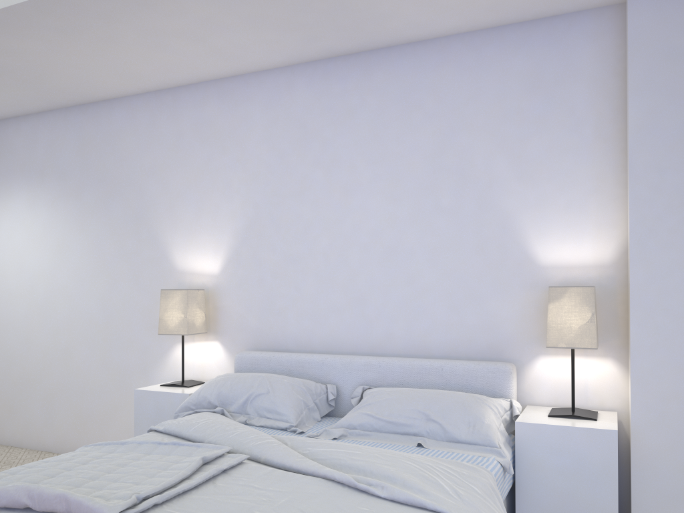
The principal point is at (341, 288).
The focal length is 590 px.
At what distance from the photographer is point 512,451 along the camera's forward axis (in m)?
2.57

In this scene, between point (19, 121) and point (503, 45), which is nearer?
point (503, 45)

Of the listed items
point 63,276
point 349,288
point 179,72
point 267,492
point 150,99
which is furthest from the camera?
point 63,276

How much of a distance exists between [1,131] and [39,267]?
114cm

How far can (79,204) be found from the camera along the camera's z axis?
13.8 feet

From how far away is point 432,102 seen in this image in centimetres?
313

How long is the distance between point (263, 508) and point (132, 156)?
117 inches

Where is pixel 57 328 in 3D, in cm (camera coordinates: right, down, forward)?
(-207, 29, 430)

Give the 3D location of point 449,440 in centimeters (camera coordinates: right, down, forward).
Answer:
(46, 65, 252)

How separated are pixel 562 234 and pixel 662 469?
1123mm

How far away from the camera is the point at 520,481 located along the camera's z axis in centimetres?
253

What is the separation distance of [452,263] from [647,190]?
3.21 ft

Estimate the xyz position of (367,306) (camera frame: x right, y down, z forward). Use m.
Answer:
(0.14, 0.10, 3.28)

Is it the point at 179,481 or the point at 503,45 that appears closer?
the point at 179,481

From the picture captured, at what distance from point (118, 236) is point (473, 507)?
3.13 meters

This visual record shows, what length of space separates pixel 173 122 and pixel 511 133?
216 centimetres

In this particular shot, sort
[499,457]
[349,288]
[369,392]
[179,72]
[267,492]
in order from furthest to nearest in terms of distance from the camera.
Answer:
[179,72]
[349,288]
[369,392]
[499,457]
[267,492]

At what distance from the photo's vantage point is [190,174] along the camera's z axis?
12.5 feet

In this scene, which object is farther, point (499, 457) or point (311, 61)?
point (311, 61)

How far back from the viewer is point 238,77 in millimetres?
3646

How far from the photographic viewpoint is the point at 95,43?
3172 mm

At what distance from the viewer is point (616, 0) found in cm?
273

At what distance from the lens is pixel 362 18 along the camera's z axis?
2.90 m
